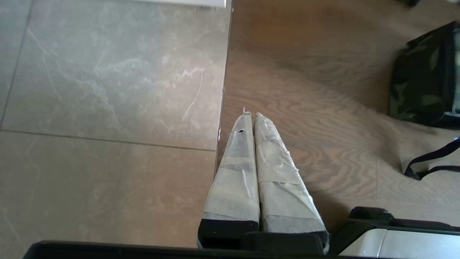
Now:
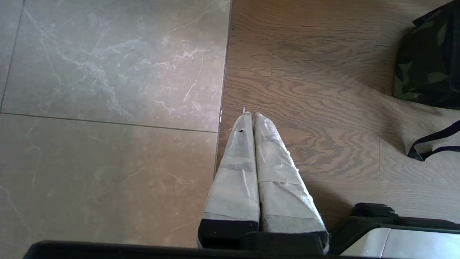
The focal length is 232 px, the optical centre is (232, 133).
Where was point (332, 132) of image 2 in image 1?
[329, 150]
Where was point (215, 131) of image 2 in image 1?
[214, 150]
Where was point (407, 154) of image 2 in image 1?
[404, 173]
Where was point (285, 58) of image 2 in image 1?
[283, 77]
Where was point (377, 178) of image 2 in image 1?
[374, 197]
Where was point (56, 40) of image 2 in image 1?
[58, 58]
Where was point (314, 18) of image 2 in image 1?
[311, 38]
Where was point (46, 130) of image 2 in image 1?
[45, 147]
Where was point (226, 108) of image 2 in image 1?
[225, 127]
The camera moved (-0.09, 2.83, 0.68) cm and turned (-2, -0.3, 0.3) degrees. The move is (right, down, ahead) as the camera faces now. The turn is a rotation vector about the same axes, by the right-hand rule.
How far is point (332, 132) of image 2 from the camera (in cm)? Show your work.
Match in image 1: (329, 150)
Lens distortion: small
With the camera's turn undone = (329, 150) rotated by (2, 0.3, -0.3) degrees = (330, 141)
Parallax in y = 141 - 132 = 9 px, too small to triangulate
Estimated depth: about 62.7 cm
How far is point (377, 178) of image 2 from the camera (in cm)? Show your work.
Match in image 1: (374, 197)
Lens distortion: small
With the camera's turn undone = (374, 197) rotated by (2, 0.3, -0.3) degrees = (375, 188)
Parallax in y = 188 - 178 = 10 px
Pixels from centre = 188 - 133 = 55 px
Depth = (focal length * move down - pixels from centre * move ahead) / parallax = (232 * 2.83 - 55 * 0.68) / 10 = (656.56 - 37.4) / 10 = 619.16 / 10 = 61.9 cm
